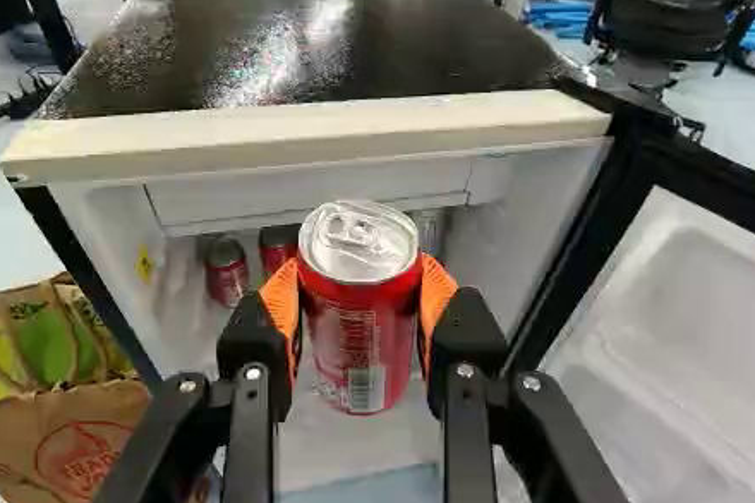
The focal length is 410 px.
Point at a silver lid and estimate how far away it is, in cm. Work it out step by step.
Location: (357, 241)
Endpoints: (299, 242), (417, 242)
Size in the image = 417 - 299 = 118 px
Physical size ≈ 5.1 cm
Depth = focal length × physical size / size in the image = 410 × 5.1 / 118 = 17.7 cm
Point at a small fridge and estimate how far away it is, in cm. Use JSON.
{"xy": [704, 308], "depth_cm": 29.4}
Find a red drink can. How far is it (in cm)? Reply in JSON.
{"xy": [277, 239], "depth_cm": 61.5}
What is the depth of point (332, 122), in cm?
29.7
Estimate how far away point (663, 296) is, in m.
0.31
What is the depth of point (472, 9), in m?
0.52
